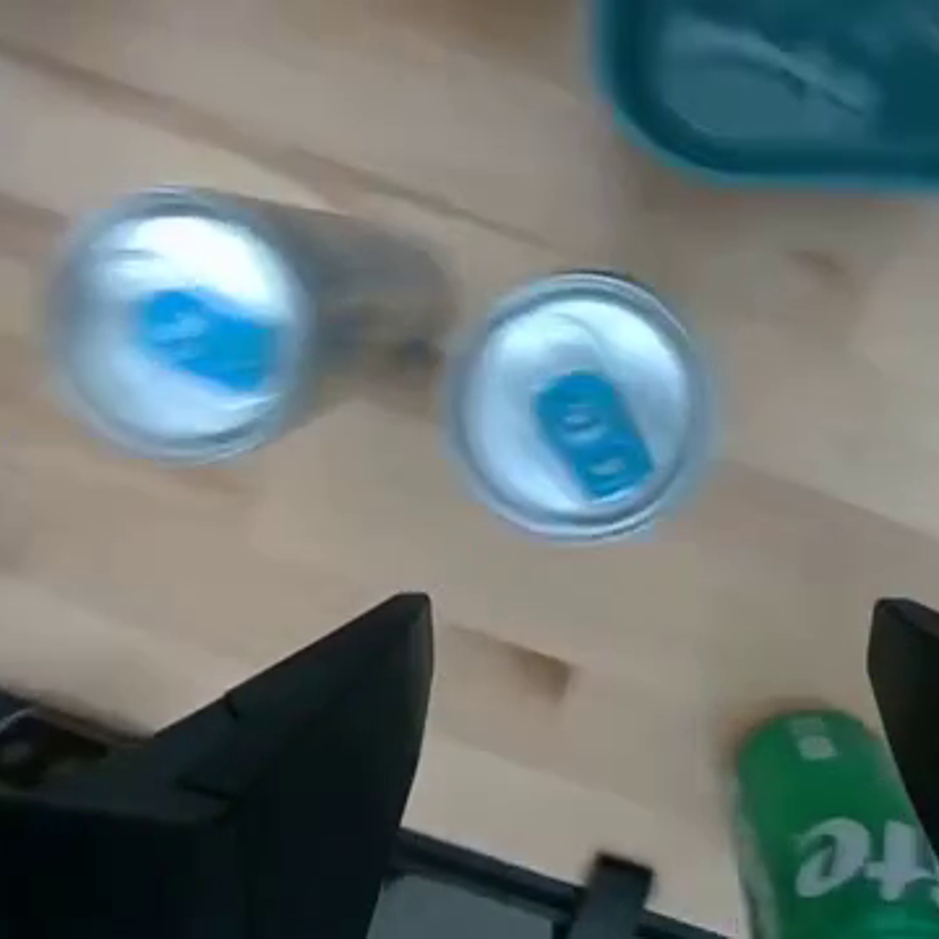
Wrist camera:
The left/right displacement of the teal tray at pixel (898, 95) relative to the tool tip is 3.6 inches right.
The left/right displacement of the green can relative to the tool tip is 2.4 inches right.
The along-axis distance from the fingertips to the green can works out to 3.0 inches.
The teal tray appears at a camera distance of 10.3 inches.
